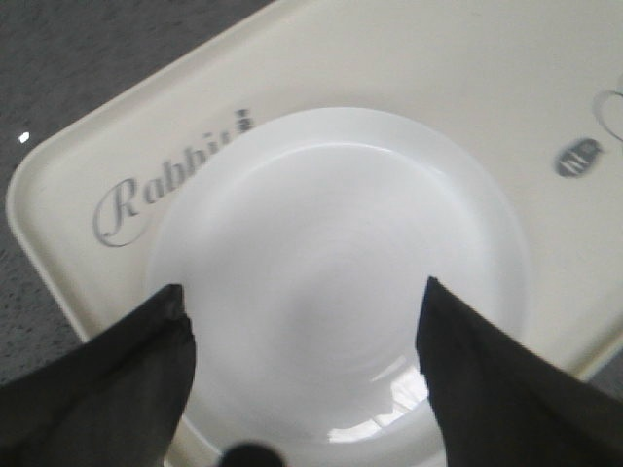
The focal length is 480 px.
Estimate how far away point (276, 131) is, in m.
0.255
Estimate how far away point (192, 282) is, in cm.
24.4
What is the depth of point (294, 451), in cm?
22.5
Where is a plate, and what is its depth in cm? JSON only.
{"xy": [304, 242], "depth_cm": 25.3}
